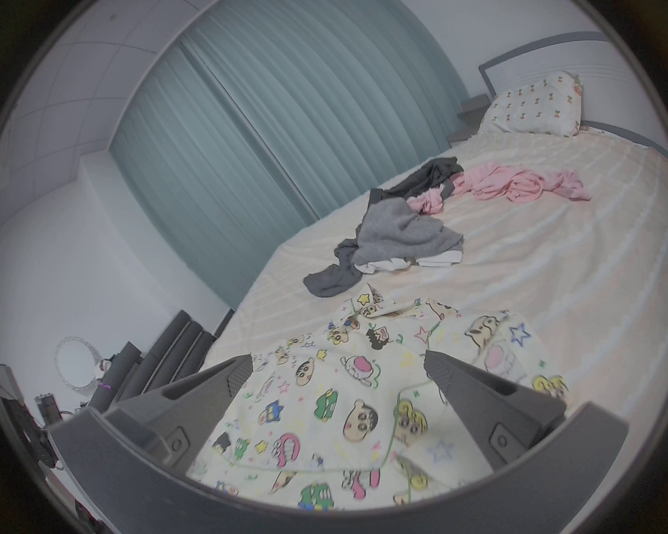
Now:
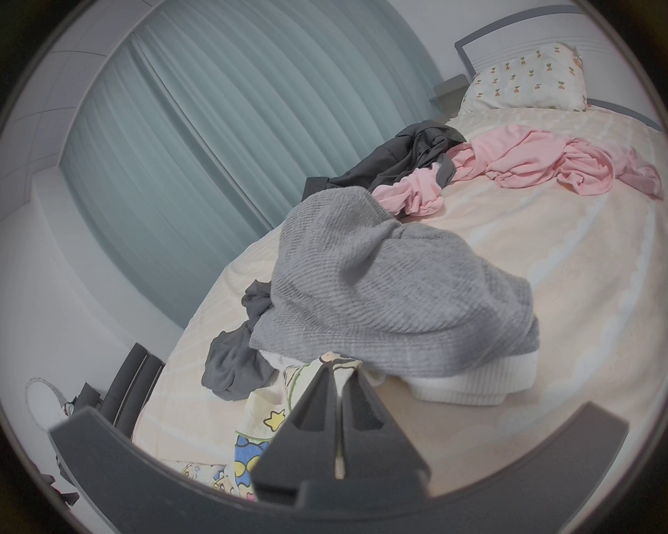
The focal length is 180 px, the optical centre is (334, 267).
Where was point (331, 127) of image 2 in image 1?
[371, 136]
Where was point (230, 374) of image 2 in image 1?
[339, 276]
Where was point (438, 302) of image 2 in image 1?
[425, 234]
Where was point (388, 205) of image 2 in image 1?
[414, 207]
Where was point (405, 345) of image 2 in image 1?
[416, 246]
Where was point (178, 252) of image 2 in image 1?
[230, 233]
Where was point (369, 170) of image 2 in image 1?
[405, 187]
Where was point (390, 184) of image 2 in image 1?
[416, 196]
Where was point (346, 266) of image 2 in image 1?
[400, 225]
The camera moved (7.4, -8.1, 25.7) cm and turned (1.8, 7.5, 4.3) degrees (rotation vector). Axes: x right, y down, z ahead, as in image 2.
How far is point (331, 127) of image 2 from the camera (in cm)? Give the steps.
Match in image 1: (371, 136)
Lens distortion: too large to triangulate
Depth by eye ~ 96.8 cm
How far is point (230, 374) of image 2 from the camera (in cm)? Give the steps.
Match in image 1: (339, 276)
Lens distortion: too large to triangulate
Depth by eye ~ 16.2 cm
